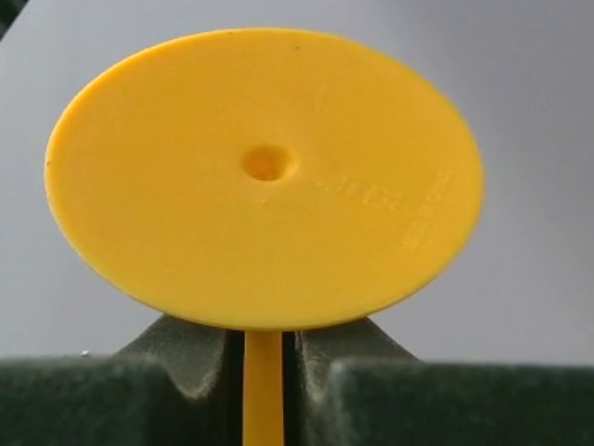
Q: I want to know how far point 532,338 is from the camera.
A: roughly 70.1 cm
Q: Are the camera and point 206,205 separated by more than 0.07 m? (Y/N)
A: Y
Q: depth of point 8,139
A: roughly 66.3 cm
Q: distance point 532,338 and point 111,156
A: roughly 67.3 cm
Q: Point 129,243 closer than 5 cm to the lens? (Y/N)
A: N
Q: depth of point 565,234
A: roughly 70.6 cm
